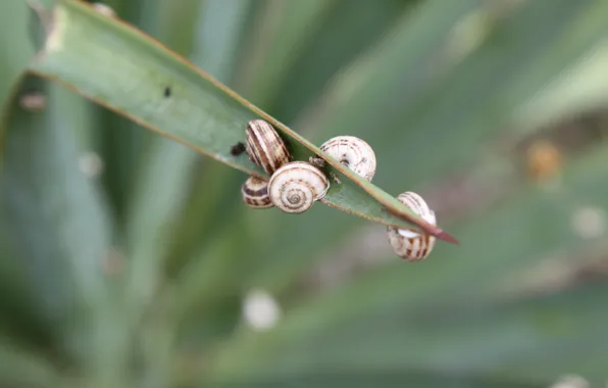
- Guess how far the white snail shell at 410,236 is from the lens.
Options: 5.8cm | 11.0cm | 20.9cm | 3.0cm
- 20.9cm
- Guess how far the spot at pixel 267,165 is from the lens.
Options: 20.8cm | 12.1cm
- 20.8cm
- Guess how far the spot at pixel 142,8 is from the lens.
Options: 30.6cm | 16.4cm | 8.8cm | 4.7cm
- 30.6cm
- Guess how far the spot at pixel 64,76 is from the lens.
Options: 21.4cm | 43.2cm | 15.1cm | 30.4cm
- 21.4cm
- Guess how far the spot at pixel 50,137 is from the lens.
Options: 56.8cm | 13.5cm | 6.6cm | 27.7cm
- 27.7cm
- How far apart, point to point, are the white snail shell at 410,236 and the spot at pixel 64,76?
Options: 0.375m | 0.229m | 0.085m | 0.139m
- 0.085m
